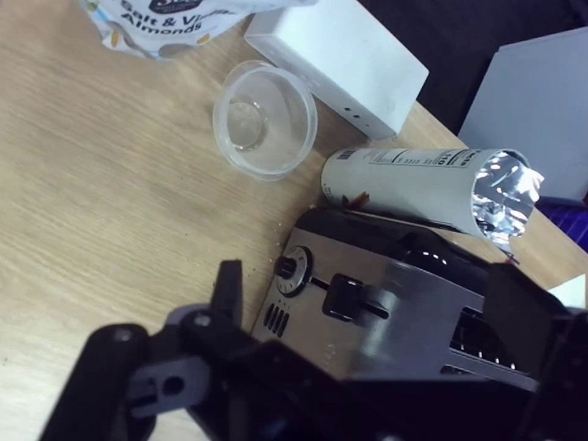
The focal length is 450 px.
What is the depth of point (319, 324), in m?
0.37
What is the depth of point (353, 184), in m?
0.43
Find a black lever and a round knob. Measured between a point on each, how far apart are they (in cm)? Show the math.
Black lever: at (343, 297), depth ≈ 34.1 cm
Round knob: at (287, 268), depth ≈ 42.2 cm
Difference across the image ≈ 4.4 cm
Depth difference = 42.2 - 34.1 = 8.1 cm
Distance = sqrt(difference across the image^2 + depth difference^2) = sqrt(4.4^2 + 8.1^2) = 9.2 cm
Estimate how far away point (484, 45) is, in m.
1.87
